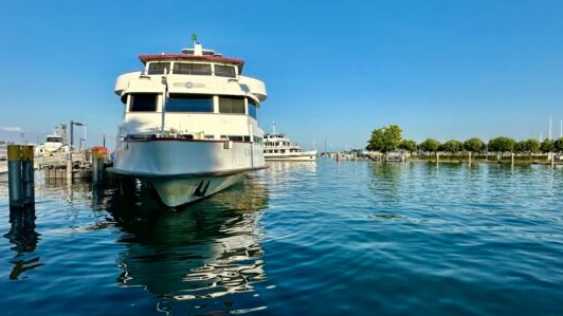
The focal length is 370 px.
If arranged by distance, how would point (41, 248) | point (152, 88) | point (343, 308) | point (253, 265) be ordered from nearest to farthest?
1. point (343, 308)
2. point (253, 265)
3. point (41, 248)
4. point (152, 88)

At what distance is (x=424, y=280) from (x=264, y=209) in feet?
29.5

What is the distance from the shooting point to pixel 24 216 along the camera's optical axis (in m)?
12.9

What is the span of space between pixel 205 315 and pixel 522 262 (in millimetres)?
6124

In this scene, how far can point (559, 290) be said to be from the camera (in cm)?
570

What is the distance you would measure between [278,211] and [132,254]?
6780mm

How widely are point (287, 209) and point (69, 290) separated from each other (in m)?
9.47

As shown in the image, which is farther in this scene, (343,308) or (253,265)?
(253,265)

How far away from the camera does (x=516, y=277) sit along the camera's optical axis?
20.6 ft

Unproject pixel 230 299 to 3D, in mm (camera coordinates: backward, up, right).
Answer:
(-5313, -2078, -756)

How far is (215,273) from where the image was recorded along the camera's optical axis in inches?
261

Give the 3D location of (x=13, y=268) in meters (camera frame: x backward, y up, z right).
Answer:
(-6.86, -2.12, -5.13)

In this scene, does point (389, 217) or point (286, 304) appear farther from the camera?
point (389, 217)

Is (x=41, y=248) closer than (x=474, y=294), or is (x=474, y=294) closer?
(x=474, y=294)

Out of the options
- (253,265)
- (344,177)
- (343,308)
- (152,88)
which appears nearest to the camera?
(343,308)

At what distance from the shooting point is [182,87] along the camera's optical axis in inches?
633

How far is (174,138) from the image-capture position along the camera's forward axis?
1185 centimetres

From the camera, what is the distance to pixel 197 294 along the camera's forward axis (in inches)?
218

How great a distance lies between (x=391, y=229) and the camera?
33.5 ft

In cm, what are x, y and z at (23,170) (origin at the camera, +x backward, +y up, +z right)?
(-1495, -53, -1068)

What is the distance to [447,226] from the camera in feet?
35.3

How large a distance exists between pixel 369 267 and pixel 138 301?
4001mm

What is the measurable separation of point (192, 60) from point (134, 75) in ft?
9.67
